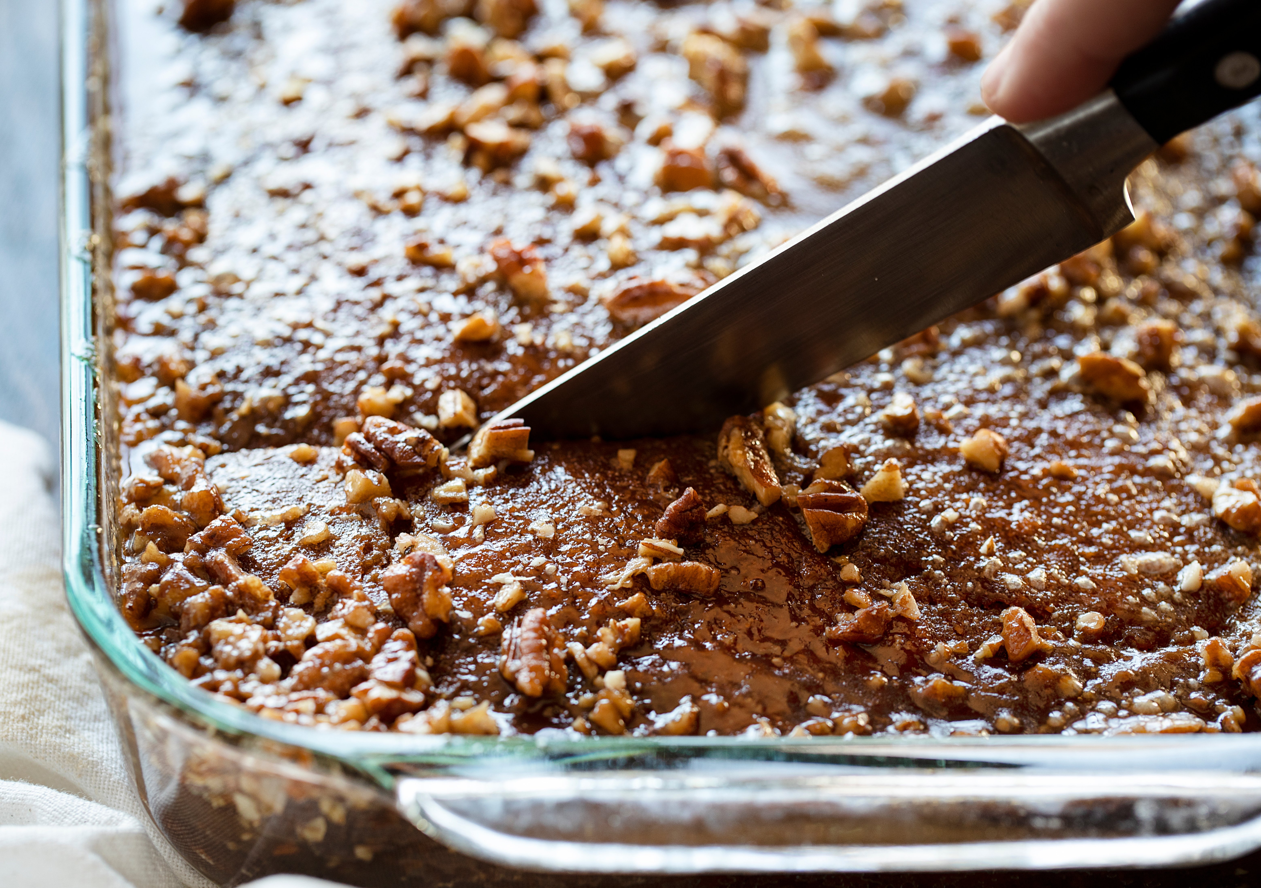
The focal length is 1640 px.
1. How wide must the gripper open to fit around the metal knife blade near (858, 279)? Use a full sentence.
The width across the metal knife blade near (858, 279) works out to 2.1 cm.
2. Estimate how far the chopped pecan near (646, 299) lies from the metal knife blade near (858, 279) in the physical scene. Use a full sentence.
The straight-line distance between the metal knife blade near (858, 279) and the chopped pecan near (646, 299) is 3.9 cm.
